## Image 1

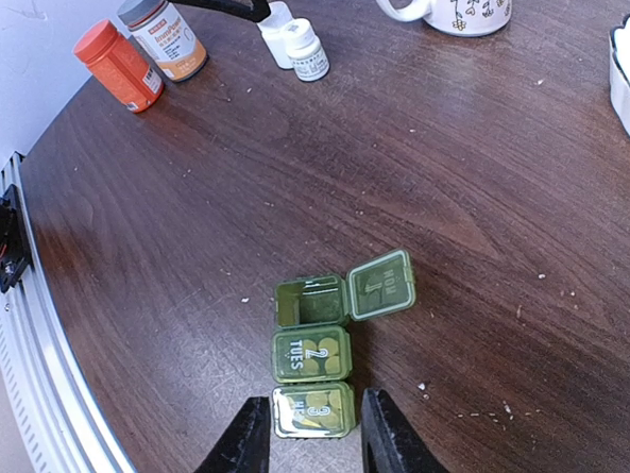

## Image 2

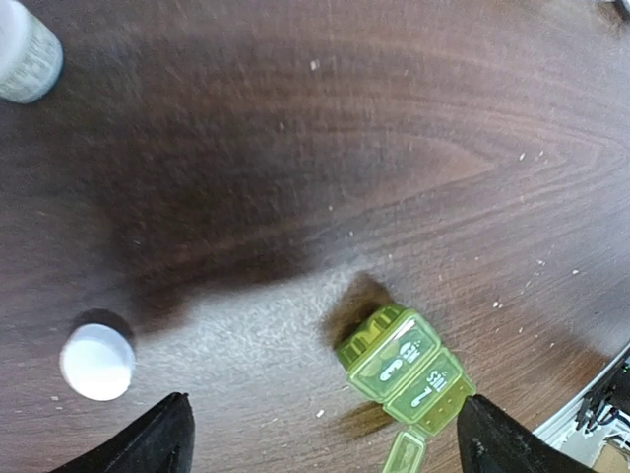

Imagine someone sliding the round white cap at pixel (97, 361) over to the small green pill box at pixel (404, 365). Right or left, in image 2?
Right
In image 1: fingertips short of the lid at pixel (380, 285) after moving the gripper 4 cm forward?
Yes
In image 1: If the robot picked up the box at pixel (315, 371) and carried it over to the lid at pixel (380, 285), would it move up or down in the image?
Up
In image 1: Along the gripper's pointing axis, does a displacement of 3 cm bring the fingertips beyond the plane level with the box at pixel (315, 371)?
No
